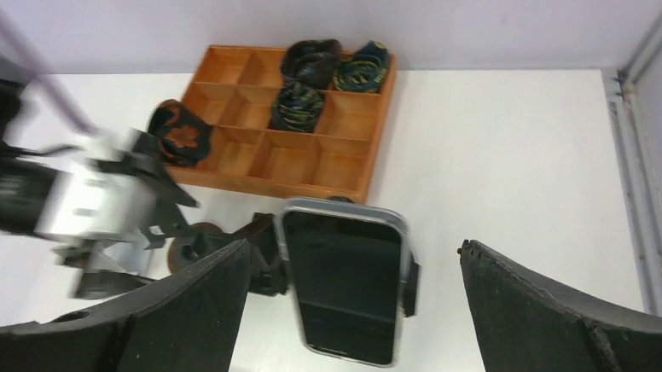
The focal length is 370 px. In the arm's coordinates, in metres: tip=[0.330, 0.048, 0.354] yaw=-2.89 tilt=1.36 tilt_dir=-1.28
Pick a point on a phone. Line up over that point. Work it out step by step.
Phone: pixel (341, 239)
Going straight down, the gripper lands at: (376, 295)
Gap right in the picture ≈ -0.016 m
Gap up in the picture ≈ 0.024 m
Picture right, in the arm's axes = (cos(yaw), sin(yaw)) = (cos(-2.89), sin(-2.89)) = (-0.969, -0.249)
Picture up, in the arm's axes = (-sin(yaw), cos(yaw)) = (0.249, -0.969)
Move = gap right × picture right + gap up × picture up = -0.016 × (-0.969, -0.249) + 0.024 × (0.249, -0.969) = (0.021, -0.019) m
Goal = tip + move = (0.330, 0.048) + (0.021, -0.019) = (0.351, 0.029) m
Distance to move = √(0.021² + (-0.019)²) = 0.028 m
Lined up before the move (within 0.02 m)? 0.028 ≥ 0.02, so no
